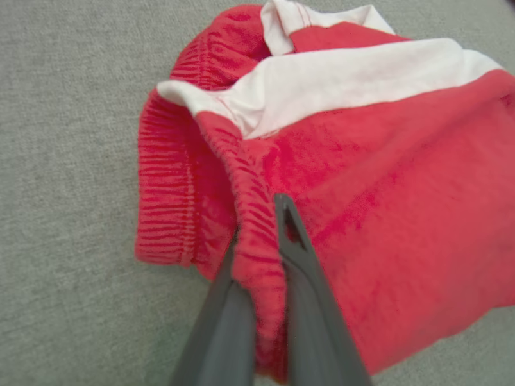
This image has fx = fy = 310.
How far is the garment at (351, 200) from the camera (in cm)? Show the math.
Real size ≈ 15.3 cm
Endpoints: (268, 2), (415, 351)
Apparent size = √((415 − 268)² + (351 − 2)²) = 379 px
Distance from the camera = focal length × real size ÷ apparent size = 310 × 15.3 ÷ 379 = 12.5 cm
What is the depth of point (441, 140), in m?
0.131
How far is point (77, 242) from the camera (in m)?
0.110
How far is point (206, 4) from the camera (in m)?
0.175
